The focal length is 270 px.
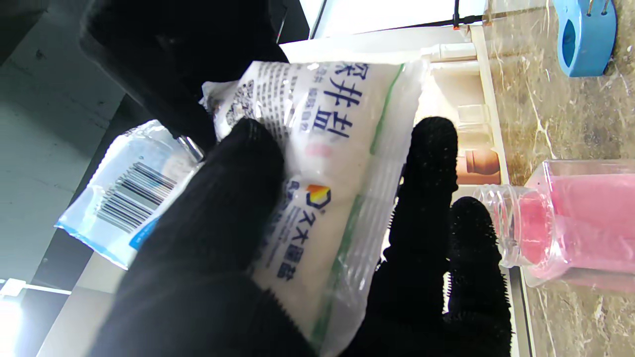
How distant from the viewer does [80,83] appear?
6.121 feet

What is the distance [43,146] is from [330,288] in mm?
2409

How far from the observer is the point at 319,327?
0.07 metres

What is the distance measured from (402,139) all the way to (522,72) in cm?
52.5

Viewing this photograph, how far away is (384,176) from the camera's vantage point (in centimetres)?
8.0

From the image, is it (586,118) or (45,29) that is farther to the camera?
(45,29)

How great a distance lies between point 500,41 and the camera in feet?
1.91

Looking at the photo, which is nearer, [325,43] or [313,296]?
[313,296]

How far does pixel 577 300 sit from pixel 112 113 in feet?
8.84

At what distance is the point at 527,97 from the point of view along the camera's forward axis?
441 millimetres

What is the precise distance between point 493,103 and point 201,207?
0.74m

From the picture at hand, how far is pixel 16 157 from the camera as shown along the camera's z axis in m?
1.57

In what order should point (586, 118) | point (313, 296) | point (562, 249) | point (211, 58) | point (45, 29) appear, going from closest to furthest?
point (313, 296) → point (562, 249) → point (211, 58) → point (586, 118) → point (45, 29)

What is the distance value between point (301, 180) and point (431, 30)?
3.919 feet

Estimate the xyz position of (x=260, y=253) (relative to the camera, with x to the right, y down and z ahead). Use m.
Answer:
(-0.016, 0.019, 0.073)

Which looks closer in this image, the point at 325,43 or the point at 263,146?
the point at 263,146

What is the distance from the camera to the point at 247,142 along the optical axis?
7.6 centimetres

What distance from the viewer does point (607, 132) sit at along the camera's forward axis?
246mm

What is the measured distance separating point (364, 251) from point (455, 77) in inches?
36.75

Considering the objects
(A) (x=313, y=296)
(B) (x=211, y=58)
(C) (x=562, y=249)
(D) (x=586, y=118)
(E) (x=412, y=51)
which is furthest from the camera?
(E) (x=412, y=51)

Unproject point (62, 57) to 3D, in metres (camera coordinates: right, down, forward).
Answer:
(-1.711, -0.825, 1.756)

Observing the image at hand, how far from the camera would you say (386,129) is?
0.265 feet

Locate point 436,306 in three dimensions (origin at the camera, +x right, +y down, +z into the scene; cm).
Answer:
(3.8, 4.1, 9.0)
